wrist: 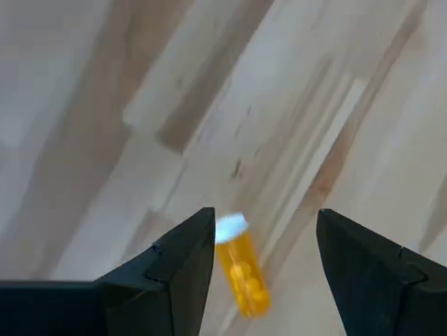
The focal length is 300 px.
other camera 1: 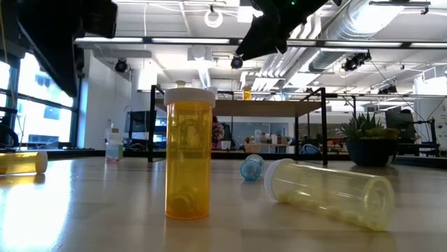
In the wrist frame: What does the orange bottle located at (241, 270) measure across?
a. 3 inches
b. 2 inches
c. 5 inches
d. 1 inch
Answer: d
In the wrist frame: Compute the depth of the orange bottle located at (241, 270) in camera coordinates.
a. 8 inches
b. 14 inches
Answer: a
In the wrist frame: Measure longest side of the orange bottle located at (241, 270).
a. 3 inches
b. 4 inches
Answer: a
